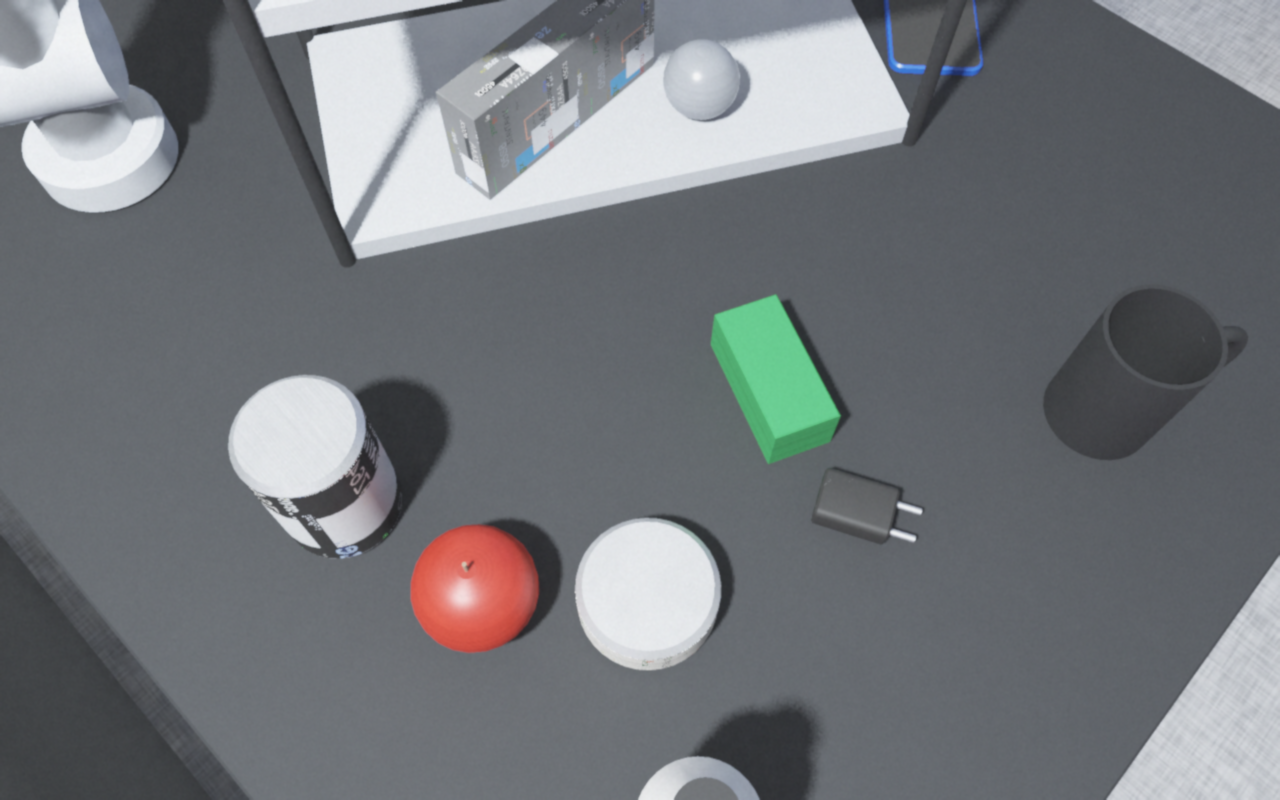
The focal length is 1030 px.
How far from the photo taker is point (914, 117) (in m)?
0.768

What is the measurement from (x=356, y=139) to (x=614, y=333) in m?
0.251

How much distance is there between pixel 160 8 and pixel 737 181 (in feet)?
1.658

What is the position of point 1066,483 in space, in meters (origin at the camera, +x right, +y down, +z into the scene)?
(0.276, 0.054, 0.668)

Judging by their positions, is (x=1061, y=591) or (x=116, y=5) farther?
(x=116, y=5)

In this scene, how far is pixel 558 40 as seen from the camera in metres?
0.704

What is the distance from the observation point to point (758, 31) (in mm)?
825

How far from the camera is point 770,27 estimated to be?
82.8cm

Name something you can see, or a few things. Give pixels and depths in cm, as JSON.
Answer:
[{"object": "plug", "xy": [859, 507], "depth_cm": 63.8}]

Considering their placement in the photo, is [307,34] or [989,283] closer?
[989,283]

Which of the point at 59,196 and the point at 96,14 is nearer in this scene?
the point at 96,14

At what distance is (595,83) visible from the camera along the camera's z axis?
758 mm

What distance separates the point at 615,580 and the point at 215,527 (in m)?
0.260

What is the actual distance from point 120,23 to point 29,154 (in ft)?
0.564

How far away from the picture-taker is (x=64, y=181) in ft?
2.407

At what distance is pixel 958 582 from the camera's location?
25.10 inches

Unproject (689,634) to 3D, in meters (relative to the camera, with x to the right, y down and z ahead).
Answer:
(0.028, 0.133, 0.587)

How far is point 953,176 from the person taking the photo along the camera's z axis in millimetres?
782
